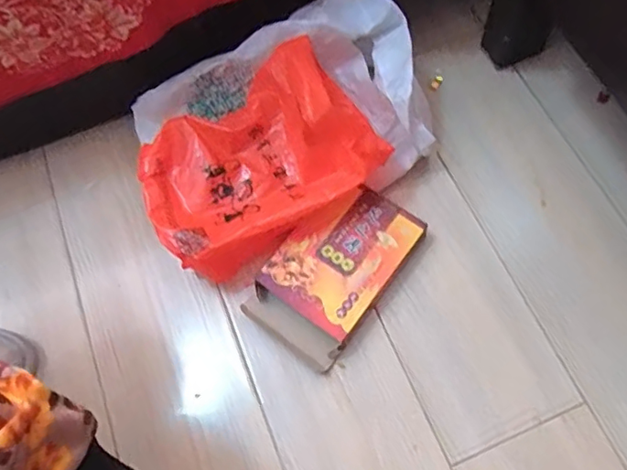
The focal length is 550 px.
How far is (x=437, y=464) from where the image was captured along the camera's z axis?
460 mm

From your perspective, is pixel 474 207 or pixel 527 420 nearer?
pixel 527 420

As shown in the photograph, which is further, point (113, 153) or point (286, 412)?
point (113, 153)

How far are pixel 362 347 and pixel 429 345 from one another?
0.062 m

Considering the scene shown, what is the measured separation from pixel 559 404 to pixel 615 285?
0.129m

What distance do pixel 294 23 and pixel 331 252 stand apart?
0.226 meters

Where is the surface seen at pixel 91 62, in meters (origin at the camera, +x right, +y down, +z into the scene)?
(-0.209, -0.163, 0.531)

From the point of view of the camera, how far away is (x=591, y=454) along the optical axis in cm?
45.2

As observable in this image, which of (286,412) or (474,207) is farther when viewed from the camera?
(474,207)

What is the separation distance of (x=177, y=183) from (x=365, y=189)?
7.08 inches

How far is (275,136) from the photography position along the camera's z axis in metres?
0.552

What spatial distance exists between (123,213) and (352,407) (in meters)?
0.306

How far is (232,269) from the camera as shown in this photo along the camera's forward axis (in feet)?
1.665

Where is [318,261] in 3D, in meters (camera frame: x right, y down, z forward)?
(0.005, 0.024, 0.515)

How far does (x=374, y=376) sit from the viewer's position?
0.499 m

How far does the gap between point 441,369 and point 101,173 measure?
0.404 metres

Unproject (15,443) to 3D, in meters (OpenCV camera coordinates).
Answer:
(-0.141, 0.099, 0.268)

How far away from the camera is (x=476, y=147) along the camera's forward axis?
57.8cm

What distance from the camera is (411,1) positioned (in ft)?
1.949

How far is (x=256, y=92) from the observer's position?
549 mm

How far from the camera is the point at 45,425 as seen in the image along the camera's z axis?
0.282 meters
